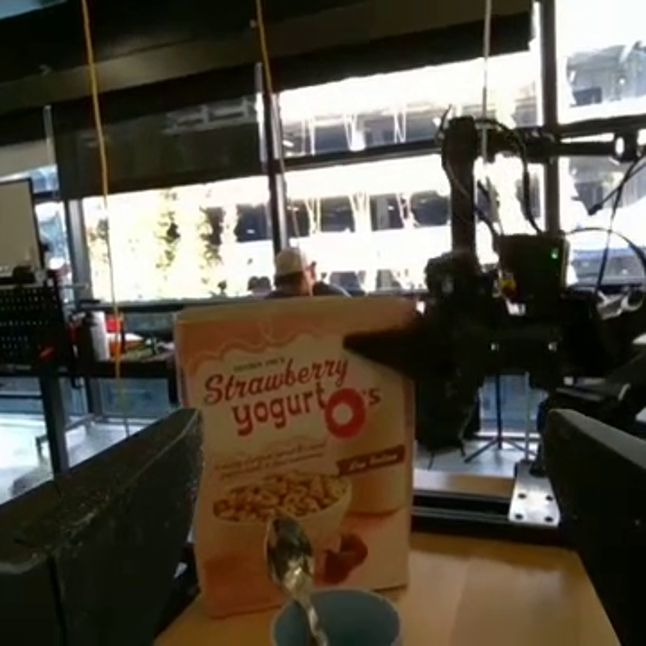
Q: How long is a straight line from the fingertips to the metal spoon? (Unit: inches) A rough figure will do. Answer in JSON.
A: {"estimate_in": 11}
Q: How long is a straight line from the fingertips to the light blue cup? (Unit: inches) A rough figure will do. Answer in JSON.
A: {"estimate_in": 12}
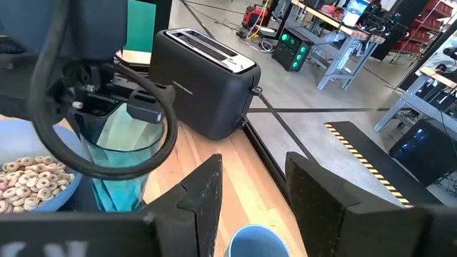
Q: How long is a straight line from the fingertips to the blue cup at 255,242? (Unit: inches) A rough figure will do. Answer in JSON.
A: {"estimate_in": 9}
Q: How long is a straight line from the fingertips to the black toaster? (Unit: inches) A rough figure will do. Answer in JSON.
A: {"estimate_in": 14}
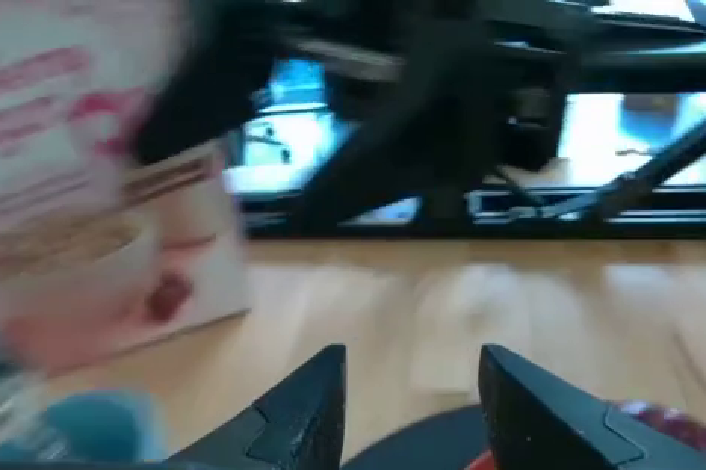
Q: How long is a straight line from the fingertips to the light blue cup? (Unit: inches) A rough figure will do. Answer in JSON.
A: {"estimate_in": 8}
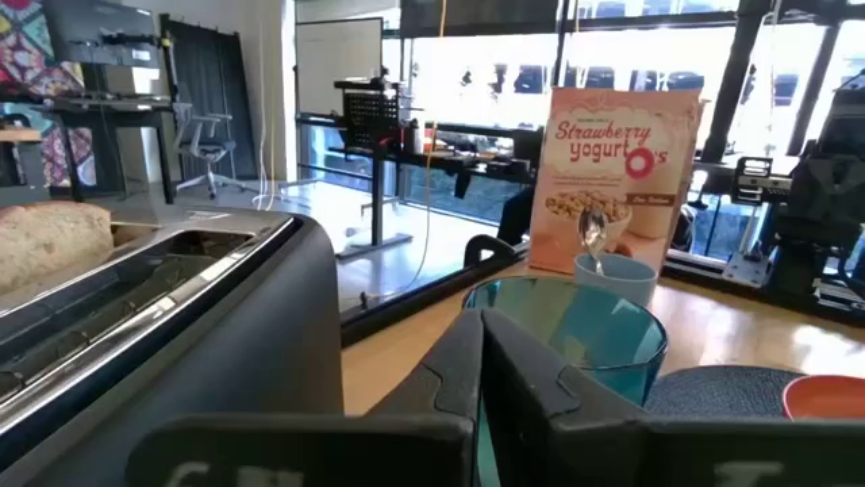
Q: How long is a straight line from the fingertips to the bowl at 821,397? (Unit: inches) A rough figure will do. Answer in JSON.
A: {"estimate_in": 17}
